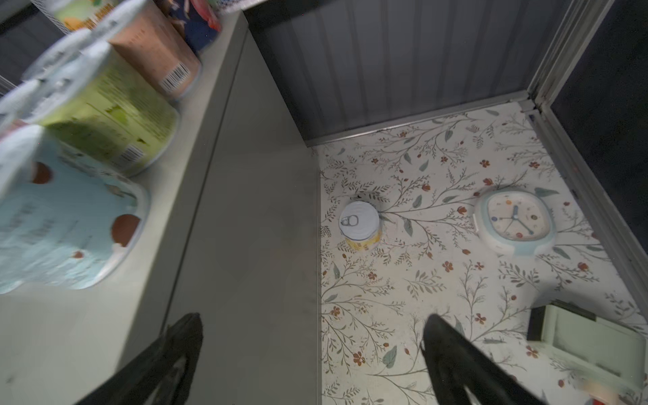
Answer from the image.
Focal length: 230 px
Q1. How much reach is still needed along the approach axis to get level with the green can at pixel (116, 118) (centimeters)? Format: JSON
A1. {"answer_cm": 10.7}

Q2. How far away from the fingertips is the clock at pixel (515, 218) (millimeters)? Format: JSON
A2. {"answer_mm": 420}

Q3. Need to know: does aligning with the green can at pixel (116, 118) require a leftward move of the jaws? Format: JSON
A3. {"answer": true}

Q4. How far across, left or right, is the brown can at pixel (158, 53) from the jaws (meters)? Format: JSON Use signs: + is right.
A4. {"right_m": -0.130}

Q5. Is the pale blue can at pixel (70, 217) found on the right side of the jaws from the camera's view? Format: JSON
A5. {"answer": false}

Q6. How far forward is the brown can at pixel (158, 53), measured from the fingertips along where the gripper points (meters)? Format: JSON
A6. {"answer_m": 0.168}

